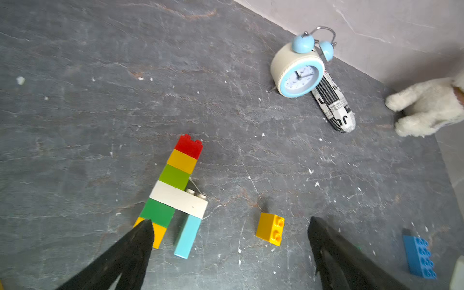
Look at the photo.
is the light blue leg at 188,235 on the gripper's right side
nope
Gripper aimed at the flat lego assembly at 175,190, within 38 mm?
nope
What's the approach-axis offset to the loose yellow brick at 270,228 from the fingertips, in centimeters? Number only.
7.5
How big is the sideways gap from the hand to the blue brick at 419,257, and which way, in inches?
right 13.9
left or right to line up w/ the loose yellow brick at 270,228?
right
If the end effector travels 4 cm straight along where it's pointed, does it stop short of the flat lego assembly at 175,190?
yep
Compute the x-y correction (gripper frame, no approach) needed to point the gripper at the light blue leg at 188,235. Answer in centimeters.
left 4.7 and down 8.2
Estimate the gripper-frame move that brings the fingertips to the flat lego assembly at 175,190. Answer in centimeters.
left 6.5, down 4.7 and forward 8.1
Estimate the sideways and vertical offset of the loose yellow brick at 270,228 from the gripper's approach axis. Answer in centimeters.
right 5.1 and down 10.3
